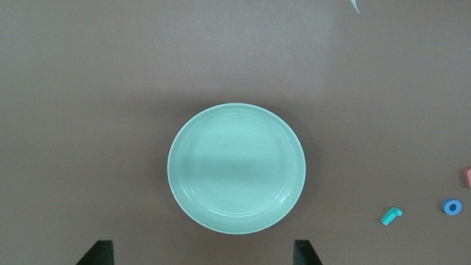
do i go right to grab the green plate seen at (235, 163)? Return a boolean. true
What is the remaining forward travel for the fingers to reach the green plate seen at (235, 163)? 292 millimetres
